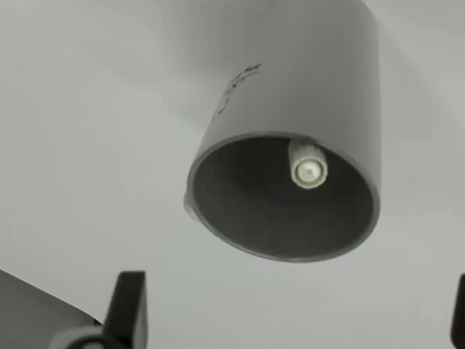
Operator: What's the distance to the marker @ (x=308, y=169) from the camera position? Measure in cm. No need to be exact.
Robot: approximately 21cm
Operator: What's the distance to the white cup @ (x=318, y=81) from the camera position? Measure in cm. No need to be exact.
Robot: approximately 24cm
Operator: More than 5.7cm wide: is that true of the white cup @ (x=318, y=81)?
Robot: yes
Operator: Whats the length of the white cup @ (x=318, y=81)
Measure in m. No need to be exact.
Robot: approximately 0.14m
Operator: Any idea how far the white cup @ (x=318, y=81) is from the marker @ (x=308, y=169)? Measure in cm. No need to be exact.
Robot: approximately 5cm
